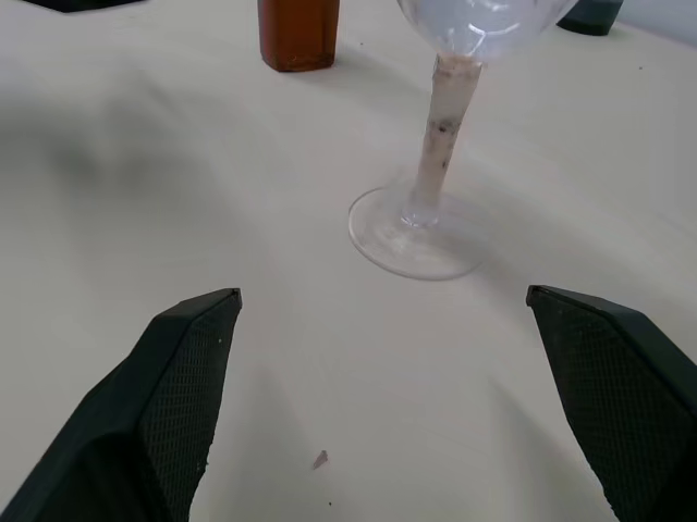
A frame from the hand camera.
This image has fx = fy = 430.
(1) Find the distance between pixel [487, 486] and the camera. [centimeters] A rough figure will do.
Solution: About 11 cm.
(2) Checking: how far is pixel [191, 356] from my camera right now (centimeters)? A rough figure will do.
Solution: 7 cm.
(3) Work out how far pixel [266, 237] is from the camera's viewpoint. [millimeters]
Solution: About 188 mm.
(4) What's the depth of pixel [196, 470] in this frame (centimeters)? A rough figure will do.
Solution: I'd estimate 7 cm.
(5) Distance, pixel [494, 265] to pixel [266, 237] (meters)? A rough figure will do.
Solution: I get 0.10 m.
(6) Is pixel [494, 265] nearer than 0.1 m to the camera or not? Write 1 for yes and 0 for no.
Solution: 0
